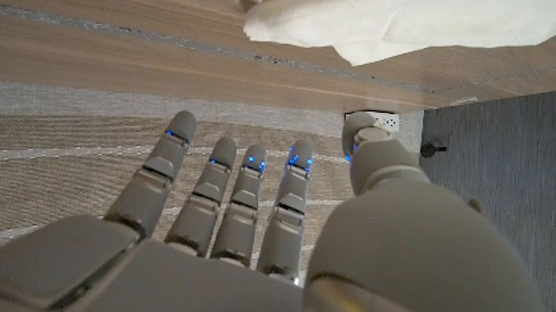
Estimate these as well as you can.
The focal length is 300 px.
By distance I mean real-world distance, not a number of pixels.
Determine the distance from the spot at pixel (496, 169) to the spot at pixel (321, 71). No need to be exact. Answer: approximately 177 cm
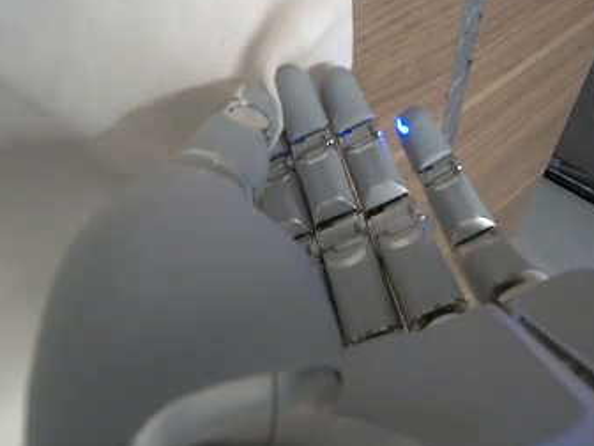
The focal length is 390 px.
Determine the distance from the spot at pixel (391, 2) to the spot at pixel (393, 101). No need to be exact. Answer: approximately 4 cm
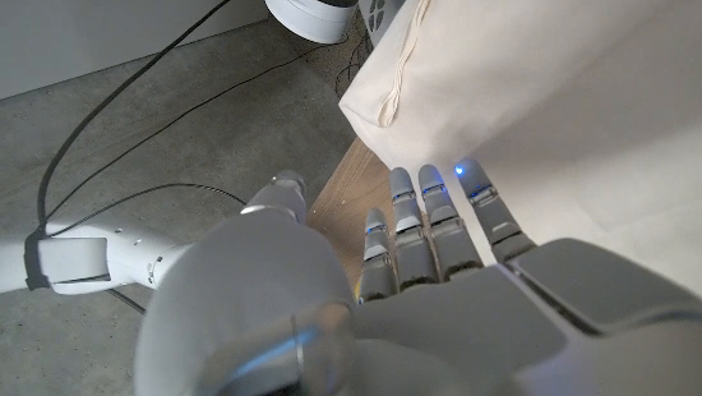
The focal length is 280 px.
Determine the distance from the spot at pixel (139, 267) to the spot at pixel (46, 359). No need to be exact. Answer: approximately 44 cm
